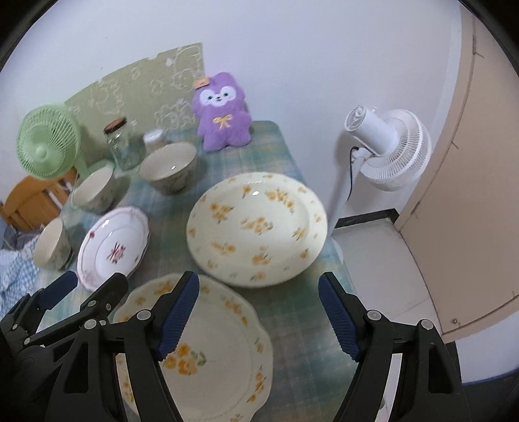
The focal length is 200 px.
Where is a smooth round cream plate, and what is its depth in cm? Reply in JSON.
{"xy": [256, 227], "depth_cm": 31.1}
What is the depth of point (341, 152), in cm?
71.6
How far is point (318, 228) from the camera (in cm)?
27.0
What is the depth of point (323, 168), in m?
0.771
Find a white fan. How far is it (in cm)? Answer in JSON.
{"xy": [386, 149], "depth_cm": 47.2}
